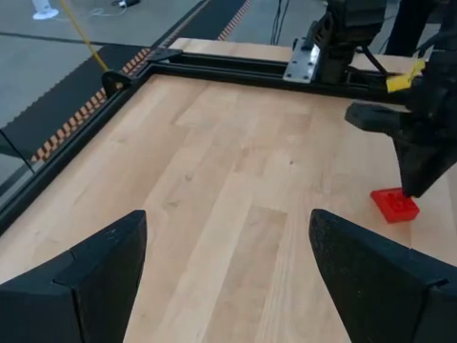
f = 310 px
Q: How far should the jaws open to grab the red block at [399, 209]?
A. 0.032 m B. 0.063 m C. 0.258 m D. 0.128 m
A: A
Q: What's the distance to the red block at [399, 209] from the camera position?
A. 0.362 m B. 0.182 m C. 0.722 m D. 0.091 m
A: A
